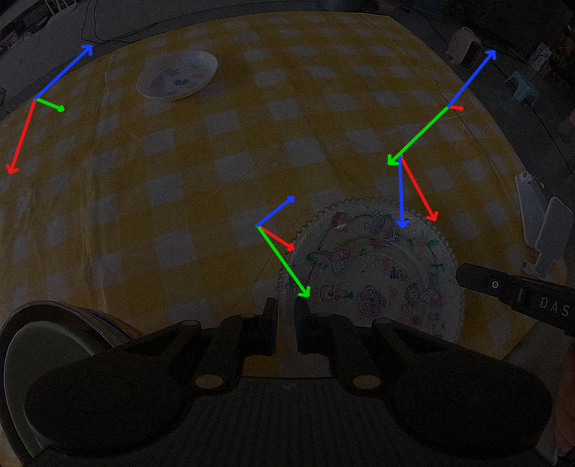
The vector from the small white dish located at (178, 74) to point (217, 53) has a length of 0.065 meters.
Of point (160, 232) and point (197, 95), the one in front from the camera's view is point (160, 232).
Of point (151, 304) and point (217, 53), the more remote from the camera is point (217, 53).
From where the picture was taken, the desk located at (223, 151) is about 0.227 meters away.
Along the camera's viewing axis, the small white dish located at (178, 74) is 0.258 meters out.
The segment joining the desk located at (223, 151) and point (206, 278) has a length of 0.115 meters.
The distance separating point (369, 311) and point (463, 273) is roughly 0.076 meters.
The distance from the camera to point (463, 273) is 0.164 meters.
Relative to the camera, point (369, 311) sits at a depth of 0.185 meters.
